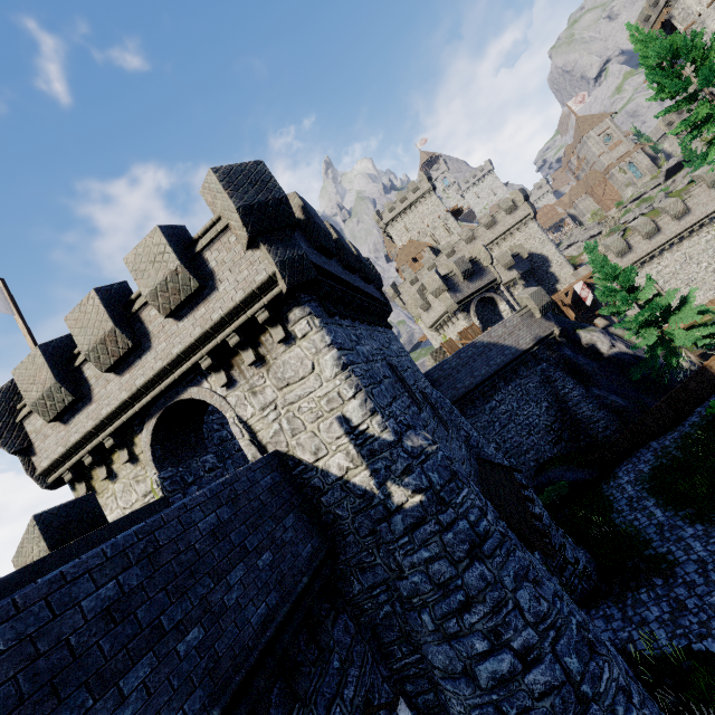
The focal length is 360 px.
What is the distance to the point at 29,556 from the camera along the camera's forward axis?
7.75 m

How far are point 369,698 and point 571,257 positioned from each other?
8248cm

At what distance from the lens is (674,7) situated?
52625mm

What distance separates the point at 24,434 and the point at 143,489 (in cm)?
422

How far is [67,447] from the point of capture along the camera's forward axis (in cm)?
1026

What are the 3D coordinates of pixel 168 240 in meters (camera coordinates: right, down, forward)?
(-4.53, -2.79, 8.55)

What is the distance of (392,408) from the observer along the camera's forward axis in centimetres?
909

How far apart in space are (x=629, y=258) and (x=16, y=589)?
49081mm

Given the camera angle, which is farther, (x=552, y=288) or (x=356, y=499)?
(x=552, y=288)

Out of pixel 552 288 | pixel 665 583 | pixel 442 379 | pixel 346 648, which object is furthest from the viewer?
pixel 552 288

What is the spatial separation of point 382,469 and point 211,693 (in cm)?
468

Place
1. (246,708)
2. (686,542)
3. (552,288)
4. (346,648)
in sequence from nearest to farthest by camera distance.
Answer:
(246,708), (346,648), (686,542), (552,288)

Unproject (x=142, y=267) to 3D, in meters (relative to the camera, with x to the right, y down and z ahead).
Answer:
(-5.25, -2.20, 8.73)

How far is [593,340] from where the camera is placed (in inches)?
1020

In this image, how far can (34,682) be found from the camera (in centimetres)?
346

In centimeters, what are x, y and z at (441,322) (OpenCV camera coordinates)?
(763, -318, 3234)

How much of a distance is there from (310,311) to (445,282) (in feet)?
77.4

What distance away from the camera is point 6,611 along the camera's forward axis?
3.58 meters

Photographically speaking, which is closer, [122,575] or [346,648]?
[122,575]

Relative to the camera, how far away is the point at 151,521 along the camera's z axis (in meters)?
5.30

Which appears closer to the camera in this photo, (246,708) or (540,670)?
(246,708)

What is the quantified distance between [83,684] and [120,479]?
786 cm

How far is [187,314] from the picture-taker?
29.6 feet
